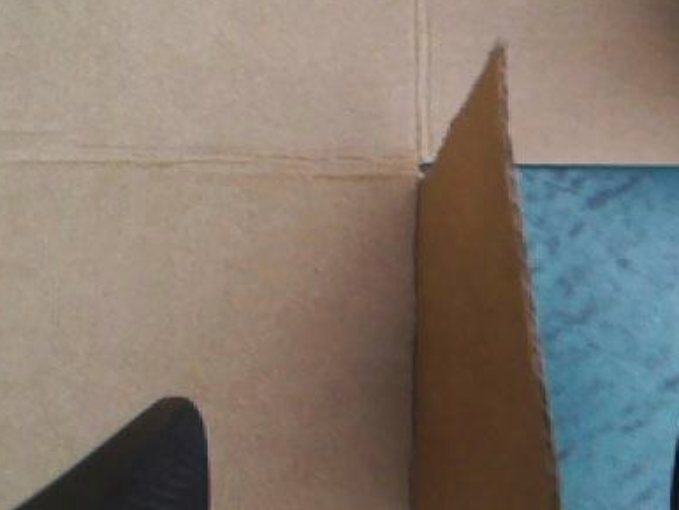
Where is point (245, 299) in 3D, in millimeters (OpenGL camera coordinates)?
(-24, -11, -226)

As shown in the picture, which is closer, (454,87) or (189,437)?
(189,437)

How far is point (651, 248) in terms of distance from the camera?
220mm

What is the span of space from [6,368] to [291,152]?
0.089 metres

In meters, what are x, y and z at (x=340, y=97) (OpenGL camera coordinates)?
(0.000, 0.041, -0.228)

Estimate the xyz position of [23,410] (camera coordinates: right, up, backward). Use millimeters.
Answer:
(-78, -39, -228)

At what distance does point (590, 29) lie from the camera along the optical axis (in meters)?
0.222

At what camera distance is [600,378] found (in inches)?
8.61

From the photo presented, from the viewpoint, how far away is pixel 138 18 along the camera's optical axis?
23.4 cm

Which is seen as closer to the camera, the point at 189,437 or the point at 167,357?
the point at 189,437

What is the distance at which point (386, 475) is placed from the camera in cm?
21.9

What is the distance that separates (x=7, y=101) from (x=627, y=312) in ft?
0.556

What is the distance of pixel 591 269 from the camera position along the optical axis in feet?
0.724

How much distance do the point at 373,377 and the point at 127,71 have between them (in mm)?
102

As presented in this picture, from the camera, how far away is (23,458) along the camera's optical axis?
22.7 cm

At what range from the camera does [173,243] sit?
0.229 meters

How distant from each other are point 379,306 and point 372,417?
0.028 m

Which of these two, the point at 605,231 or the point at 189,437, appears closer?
the point at 189,437

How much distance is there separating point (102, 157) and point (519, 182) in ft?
0.355

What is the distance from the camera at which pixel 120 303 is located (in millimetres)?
229
